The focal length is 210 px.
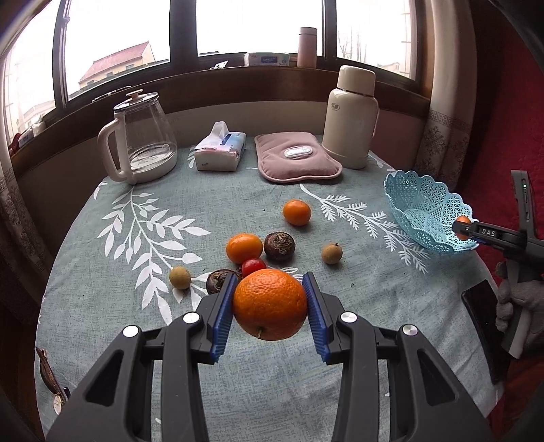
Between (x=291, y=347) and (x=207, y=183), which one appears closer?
(x=291, y=347)

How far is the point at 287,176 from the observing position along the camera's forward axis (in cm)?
39.4

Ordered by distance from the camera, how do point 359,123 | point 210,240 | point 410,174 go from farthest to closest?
point 359,123 > point 410,174 > point 210,240

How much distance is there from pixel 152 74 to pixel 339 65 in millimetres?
689

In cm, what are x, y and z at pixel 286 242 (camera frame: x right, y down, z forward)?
(2.0, 2.3, 26.3)

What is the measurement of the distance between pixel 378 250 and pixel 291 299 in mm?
239

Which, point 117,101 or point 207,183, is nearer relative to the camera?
point 207,183

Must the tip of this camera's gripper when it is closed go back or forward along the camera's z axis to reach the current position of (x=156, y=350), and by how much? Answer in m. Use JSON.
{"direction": "back", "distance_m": 0.071}

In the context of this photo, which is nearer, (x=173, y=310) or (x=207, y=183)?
(x=173, y=310)

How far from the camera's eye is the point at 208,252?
273mm

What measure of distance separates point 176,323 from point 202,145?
43.1cm

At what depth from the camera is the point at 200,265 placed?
25.6cm

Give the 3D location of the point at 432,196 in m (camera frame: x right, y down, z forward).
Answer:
(0.348, -0.061, 0.344)

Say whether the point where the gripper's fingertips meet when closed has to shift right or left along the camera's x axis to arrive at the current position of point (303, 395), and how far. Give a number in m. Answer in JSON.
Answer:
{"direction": "right", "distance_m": 0.030}

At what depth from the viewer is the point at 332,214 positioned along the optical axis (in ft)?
1.089

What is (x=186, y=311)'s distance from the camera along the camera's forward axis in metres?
0.207

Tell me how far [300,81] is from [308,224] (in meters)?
0.505

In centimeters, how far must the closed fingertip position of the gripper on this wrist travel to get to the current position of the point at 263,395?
12.0

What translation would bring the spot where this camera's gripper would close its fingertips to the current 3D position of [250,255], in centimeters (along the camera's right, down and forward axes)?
(-2.3, 0.2, 11.6)

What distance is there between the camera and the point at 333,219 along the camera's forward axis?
32.5cm

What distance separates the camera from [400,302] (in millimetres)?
214

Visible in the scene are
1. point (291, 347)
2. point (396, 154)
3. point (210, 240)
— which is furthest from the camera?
point (396, 154)

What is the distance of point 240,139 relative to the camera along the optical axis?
466 millimetres

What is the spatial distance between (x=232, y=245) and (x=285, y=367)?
0.149m

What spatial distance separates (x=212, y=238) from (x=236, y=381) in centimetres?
19.6

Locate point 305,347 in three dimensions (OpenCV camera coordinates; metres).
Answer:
(0.036, 0.122, 0.181)

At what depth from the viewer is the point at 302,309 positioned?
0.306ft
